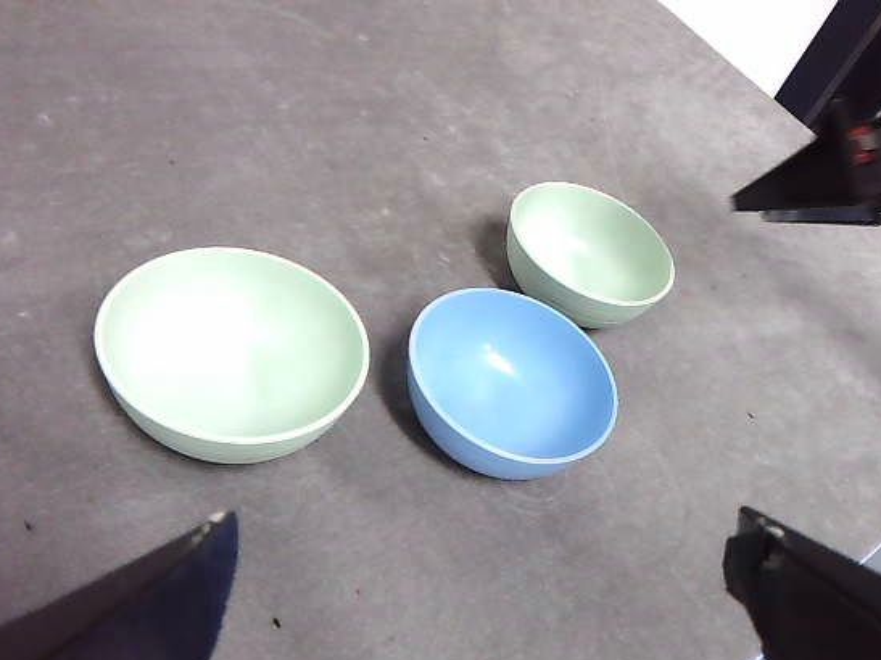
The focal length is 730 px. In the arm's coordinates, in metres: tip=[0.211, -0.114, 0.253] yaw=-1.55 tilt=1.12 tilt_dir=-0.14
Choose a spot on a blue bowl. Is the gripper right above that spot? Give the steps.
Blue bowl: pixel (512, 382)
Where the gripper would land: below the picture
Error right in the picture ≈ 0.095 m
Error up in the picture ≈ 0.274 m
Picture right, in the arm's axes = (cos(yaw), sin(yaw)) = (cos(-1.55), sin(-1.55)) = (0.021, -1.000)
Picture up, in the arm's axes = (-sin(yaw), cos(yaw)) = (1.000, 0.021)
Move = error right · picture right + error up · picture up = 0.095 · (0.021, -1.000) + 0.274 · (1.000, 0.021) = (0.276, -0.089) m
Target = tip + move = (0.211, -0.114) + (0.276, -0.089) = (0.487, -0.203) m
Distance to move = √(0.276² + (-0.089)²) = 0.290 m
Lined up (within 0.02 m)? 0.290 ≥ 0.02, so no
